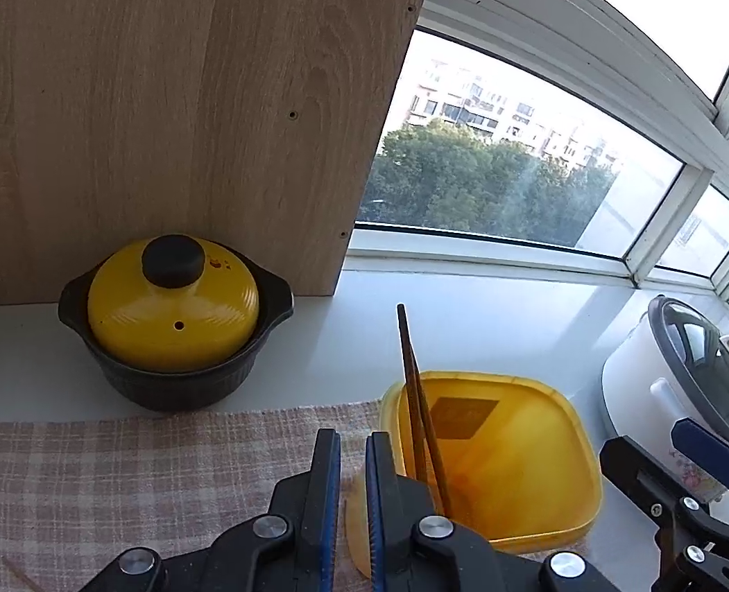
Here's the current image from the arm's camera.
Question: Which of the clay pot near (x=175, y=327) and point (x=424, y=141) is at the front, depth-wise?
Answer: The clay pot near (x=175, y=327)

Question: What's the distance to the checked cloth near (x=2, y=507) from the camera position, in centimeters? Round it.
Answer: 21 centimeters

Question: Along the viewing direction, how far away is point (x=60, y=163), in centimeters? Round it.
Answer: 29 centimeters

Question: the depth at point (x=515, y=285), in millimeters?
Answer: 664 millimeters

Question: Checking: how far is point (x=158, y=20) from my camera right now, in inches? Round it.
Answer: 10 inches

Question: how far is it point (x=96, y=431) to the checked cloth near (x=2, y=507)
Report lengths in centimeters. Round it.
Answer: 11 centimeters

